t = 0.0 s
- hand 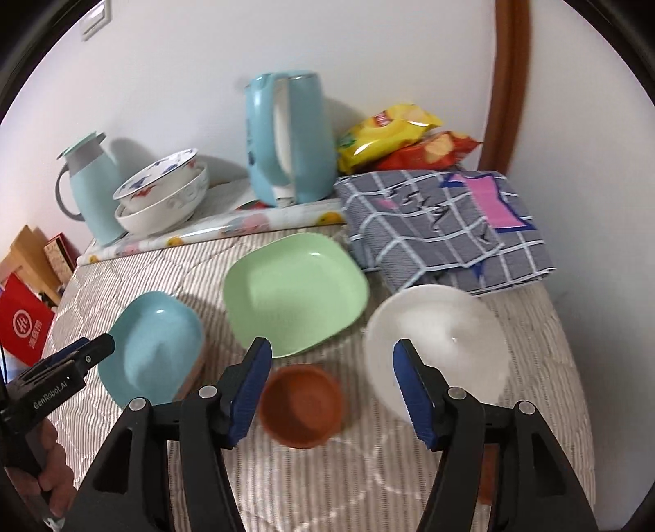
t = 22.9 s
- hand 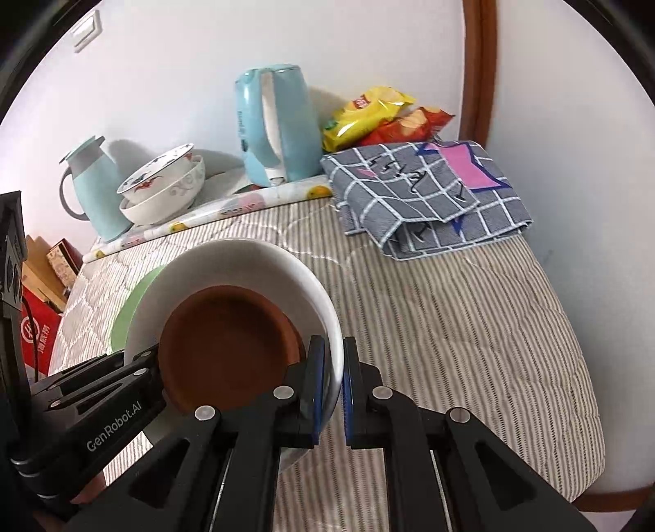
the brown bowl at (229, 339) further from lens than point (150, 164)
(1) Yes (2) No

(2)

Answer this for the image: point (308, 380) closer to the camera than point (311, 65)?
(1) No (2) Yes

(2)

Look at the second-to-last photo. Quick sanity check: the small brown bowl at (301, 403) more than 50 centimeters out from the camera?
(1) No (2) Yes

(1)

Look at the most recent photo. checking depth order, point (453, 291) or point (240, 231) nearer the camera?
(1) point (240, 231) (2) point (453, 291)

(2)

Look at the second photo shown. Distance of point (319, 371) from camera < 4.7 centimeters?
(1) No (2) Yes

(1)

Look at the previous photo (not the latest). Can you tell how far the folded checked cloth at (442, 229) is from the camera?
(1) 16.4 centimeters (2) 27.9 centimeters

(2)

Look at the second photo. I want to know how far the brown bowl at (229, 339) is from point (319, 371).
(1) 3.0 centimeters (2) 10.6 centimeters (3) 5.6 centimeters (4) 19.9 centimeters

(3)

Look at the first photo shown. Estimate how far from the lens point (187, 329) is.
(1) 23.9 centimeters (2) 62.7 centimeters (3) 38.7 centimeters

(1)

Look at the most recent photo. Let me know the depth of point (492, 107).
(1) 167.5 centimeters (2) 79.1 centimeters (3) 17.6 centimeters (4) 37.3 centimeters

(4)

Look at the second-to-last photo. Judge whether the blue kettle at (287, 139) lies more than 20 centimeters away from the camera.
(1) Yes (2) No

(1)

